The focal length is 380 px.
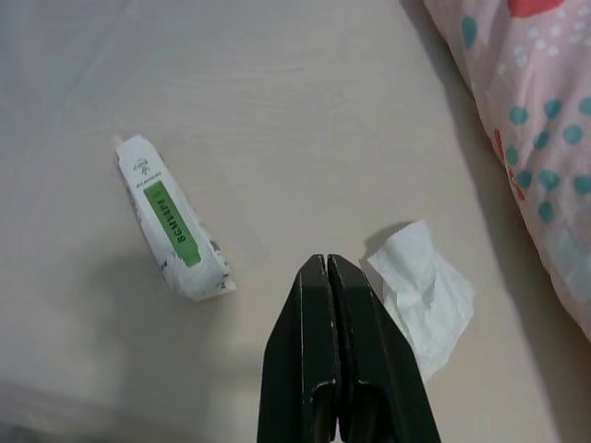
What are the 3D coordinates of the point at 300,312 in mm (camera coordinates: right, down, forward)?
(1, 20, 79)

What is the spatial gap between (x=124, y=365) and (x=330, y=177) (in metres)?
0.217

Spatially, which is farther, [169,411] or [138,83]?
[138,83]

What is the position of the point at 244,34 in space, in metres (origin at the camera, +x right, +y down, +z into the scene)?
(-0.060, -0.207, 0.420)

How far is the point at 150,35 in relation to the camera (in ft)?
1.369

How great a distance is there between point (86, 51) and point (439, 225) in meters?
0.406

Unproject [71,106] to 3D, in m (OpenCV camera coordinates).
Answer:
(-0.223, -0.110, 0.367)

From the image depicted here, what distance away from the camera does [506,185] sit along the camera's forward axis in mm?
334

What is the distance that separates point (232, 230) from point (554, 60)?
284mm

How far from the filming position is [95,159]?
0.337 m

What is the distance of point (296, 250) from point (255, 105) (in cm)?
15.8

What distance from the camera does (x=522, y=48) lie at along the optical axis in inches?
11.81

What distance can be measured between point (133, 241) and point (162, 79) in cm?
18.2

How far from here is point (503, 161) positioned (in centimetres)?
31.6

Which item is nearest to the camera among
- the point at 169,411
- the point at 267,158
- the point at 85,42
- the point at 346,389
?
the point at 346,389

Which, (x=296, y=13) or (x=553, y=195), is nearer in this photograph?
(x=553, y=195)

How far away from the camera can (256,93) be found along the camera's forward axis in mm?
375

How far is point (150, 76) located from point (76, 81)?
0.076 m

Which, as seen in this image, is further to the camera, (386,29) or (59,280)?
(386,29)

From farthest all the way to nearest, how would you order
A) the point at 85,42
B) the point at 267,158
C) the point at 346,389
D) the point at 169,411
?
1. the point at 85,42
2. the point at 267,158
3. the point at 169,411
4. the point at 346,389

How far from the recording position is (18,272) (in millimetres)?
291

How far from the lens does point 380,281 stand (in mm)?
293

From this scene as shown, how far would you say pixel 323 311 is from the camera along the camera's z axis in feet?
0.261
